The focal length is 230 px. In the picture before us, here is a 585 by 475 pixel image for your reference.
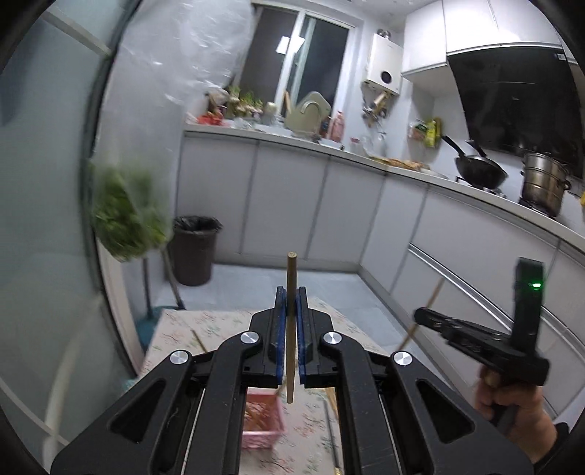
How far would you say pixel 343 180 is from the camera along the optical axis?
127.5 centimetres

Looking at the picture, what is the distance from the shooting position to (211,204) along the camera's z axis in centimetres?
116.2

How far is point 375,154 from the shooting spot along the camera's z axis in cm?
167.4

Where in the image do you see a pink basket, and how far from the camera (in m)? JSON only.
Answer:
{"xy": [268, 418], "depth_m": 0.272}

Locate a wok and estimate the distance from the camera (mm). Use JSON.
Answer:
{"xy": [479, 169], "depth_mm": 808}

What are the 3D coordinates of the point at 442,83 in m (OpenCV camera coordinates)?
(1.106, -1.146, 1.075)

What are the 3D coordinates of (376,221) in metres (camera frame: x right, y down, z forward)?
(0.540, -0.113, 1.394)

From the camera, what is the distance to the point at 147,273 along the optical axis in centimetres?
59.2

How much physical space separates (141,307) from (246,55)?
196.0cm

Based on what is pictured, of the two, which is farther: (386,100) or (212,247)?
(386,100)

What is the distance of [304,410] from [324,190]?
3.694 feet

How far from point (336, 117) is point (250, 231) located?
48.20 inches

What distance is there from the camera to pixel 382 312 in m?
1.160

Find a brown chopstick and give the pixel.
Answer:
(291,277)

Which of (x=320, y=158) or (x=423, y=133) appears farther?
(x=423, y=133)

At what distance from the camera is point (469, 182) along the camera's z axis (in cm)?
91.8

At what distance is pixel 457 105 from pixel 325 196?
1354 mm

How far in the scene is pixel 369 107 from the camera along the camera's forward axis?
1.594 metres

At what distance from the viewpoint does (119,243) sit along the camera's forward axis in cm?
18.3

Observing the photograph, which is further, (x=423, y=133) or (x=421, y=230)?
(x=423, y=133)
